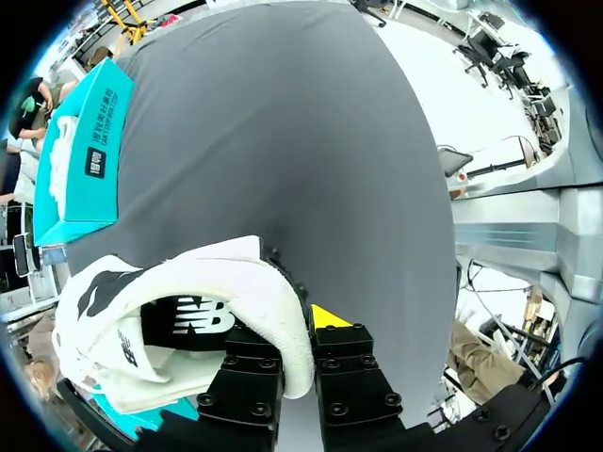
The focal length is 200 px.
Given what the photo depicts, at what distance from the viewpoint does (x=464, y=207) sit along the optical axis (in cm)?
55.5

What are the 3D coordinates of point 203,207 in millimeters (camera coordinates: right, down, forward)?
(-151, -36, 283)

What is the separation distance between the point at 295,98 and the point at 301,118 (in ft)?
0.146

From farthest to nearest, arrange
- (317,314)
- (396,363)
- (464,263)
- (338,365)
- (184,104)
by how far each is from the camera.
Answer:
(464,263) > (396,363) > (184,104) > (317,314) > (338,365)

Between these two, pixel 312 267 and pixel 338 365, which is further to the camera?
pixel 312 267

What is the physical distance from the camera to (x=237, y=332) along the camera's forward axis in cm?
8.0

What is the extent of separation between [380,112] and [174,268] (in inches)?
15.25

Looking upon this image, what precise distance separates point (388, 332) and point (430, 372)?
23.7cm

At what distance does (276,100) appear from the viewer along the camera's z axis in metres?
0.287

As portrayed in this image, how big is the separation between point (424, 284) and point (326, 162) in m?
0.286

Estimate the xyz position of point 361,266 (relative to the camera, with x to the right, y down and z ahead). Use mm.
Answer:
(97, 58, 303)

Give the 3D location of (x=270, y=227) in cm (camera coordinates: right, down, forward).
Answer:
(-4.3, -0.5, 29.2)

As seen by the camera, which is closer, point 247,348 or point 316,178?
point 247,348

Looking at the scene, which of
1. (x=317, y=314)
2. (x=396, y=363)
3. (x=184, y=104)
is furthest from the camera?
(x=396, y=363)

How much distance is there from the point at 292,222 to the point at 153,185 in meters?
0.258

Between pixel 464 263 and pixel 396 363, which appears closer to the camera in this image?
pixel 396 363

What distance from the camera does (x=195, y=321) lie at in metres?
0.101

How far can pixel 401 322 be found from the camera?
1.025 ft

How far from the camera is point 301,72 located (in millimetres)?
290

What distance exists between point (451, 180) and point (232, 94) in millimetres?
983

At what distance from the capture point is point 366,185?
301mm

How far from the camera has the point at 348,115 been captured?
29.7 centimetres

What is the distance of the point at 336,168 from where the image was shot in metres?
0.297
